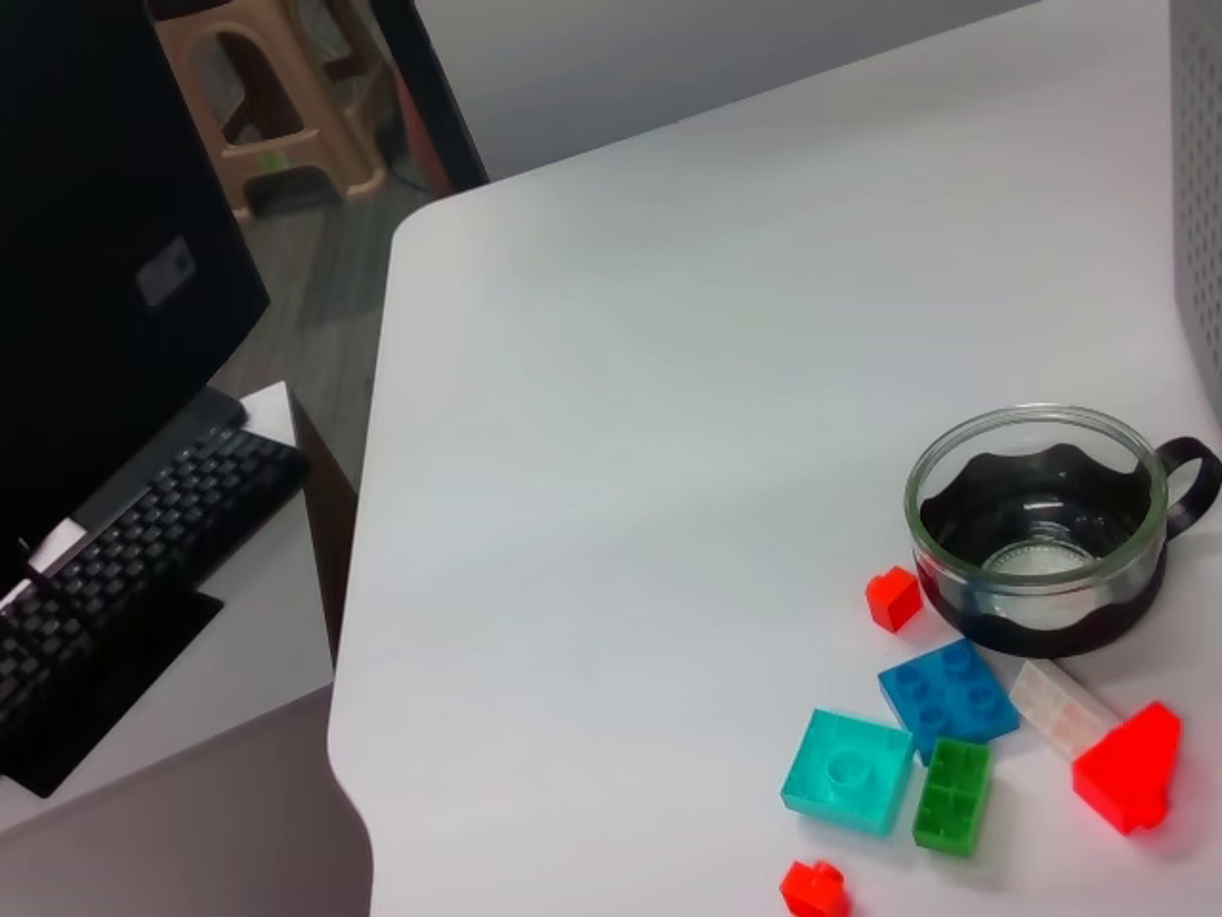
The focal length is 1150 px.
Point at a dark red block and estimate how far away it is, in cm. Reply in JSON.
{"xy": [1121, 774], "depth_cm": 31.7}
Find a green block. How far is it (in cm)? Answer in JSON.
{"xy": [957, 784], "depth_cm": 33.2}
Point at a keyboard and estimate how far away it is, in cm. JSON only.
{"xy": [90, 635], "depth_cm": 77.8}
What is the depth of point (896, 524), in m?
0.42
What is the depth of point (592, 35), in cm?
78.5
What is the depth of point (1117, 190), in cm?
51.7
